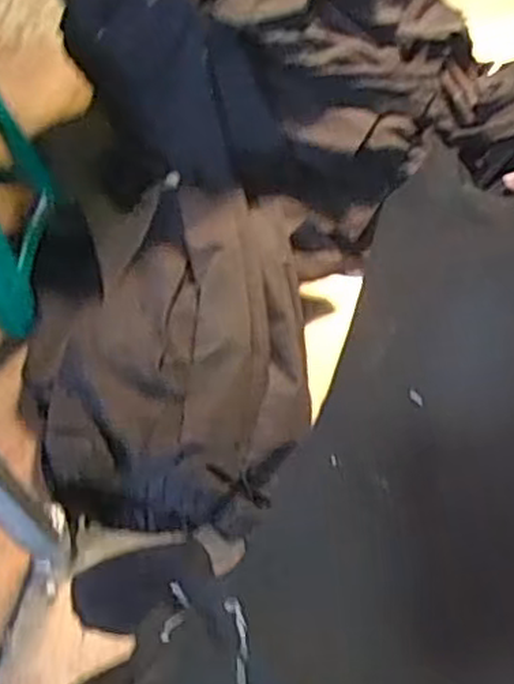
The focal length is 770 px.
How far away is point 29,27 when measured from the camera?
7.754 ft

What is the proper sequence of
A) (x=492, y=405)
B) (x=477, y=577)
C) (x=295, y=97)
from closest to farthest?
1. (x=477, y=577)
2. (x=492, y=405)
3. (x=295, y=97)

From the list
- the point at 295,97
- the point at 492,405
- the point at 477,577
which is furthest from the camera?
the point at 295,97

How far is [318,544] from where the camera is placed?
476mm

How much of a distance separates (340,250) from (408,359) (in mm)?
1247

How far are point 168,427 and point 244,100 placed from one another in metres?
0.792

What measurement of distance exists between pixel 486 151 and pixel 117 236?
0.855 meters

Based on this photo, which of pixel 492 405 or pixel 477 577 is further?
pixel 492 405

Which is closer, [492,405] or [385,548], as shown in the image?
[385,548]

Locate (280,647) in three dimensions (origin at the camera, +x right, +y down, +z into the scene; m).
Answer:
(0.015, 0.177, 0.438)

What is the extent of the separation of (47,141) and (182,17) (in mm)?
437

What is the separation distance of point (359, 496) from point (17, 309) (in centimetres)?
135.5

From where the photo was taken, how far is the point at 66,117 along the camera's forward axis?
2189mm

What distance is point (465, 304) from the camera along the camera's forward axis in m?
0.579

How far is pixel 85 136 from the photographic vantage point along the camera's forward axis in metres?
1.856

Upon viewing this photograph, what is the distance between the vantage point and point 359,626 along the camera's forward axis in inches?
17.72

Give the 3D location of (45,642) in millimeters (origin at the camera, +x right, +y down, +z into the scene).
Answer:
(-363, 525, 1369)

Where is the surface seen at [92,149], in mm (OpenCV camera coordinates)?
(-375, -450, 1869)

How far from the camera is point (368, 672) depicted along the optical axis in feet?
1.421

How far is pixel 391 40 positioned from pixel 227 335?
2.906ft

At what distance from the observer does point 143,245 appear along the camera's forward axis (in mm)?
1806

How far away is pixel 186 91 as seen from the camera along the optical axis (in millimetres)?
1782
